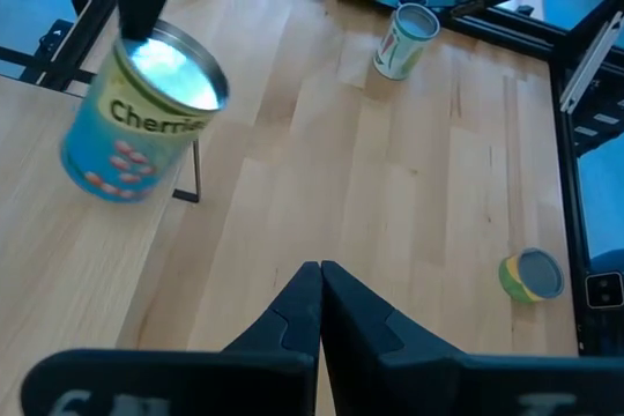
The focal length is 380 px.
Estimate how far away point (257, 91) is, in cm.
52.8
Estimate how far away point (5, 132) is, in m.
0.29
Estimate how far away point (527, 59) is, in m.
0.67
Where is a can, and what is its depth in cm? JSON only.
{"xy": [158, 91], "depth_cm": 19.6}
